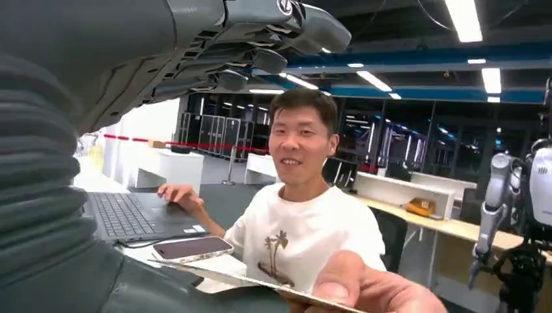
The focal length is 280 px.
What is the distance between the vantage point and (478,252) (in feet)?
6.299

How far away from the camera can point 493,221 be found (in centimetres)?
185.4
